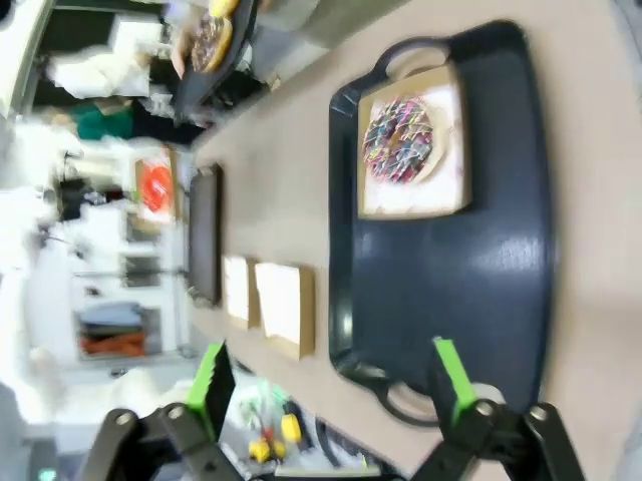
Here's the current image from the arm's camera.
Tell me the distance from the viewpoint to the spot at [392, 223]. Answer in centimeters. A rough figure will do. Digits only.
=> 41
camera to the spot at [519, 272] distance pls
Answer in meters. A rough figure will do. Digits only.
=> 0.28
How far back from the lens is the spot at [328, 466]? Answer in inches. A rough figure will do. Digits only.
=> 30
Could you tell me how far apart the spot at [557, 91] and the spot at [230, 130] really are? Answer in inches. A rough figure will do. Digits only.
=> 29
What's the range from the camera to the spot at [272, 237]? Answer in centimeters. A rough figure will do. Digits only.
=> 65
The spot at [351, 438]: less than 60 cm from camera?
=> Yes
